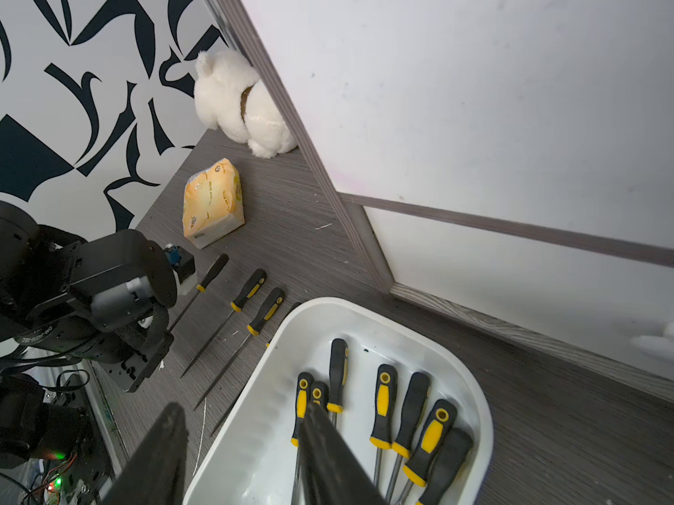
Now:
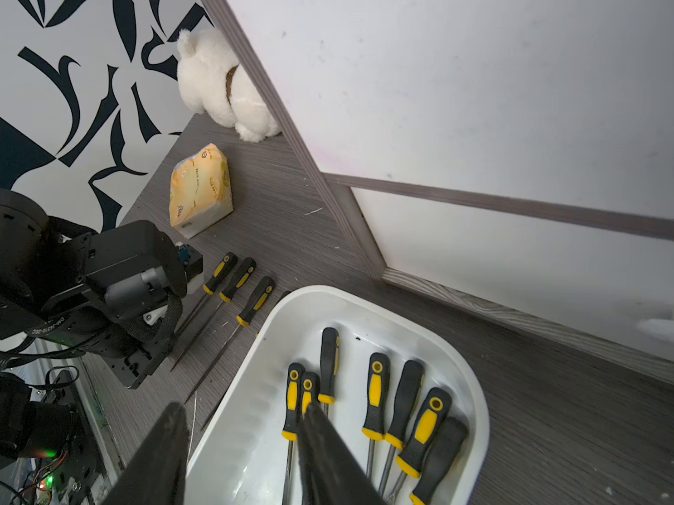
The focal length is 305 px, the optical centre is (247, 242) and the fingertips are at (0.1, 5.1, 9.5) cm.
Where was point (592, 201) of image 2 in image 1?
[586, 227]
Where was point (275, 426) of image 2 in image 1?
[284, 433]
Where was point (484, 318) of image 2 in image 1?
[489, 333]
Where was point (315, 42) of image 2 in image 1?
[340, 84]
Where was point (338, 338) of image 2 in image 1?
[347, 349]
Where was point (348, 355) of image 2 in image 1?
[357, 366]
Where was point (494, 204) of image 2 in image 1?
[498, 226]
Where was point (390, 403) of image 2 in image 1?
[398, 413]
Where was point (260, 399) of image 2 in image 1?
[270, 407]
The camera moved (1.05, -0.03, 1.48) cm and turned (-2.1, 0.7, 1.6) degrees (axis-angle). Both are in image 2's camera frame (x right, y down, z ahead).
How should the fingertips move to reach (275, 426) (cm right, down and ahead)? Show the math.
Same point in image 1: (284, 433)
Lens distortion: small, but non-square pixels can throw off triangulation
Estimated depth ≈ 28.9 cm
Right of the camera ≈ 2.7 cm
Down from the camera ≈ 16.3 cm
Offset = (right, down, depth) − fingertips = (2.7, 16.3, 28.9) − (0.1, 5.1, 9.5) = (2.6, 11.2, 19.4) cm
Would the fingertips close on that exact spot? no
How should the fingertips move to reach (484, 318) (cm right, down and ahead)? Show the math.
Same point in image 1: (489, 333)
Lens distortion: small
Corrected for the turn = (489, 333) rotated by (2.1, -0.7, -1.6) degrees = (483, 314)
Parallax in y = 314 − 318 = -4 px, too small to triangulate
Estimated depth ≈ 22.9 cm
Right of the camera ≈ 17.9 cm
Down from the camera ≈ 5.3 cm
Offset = (right, down, depth) − fingertips = (17.9, 5.3, 22.9) − (0.1, 5.1, 9.5) = (17.8, 0.2, 13.4) cm
Would the fingertips close on that exact spot? no
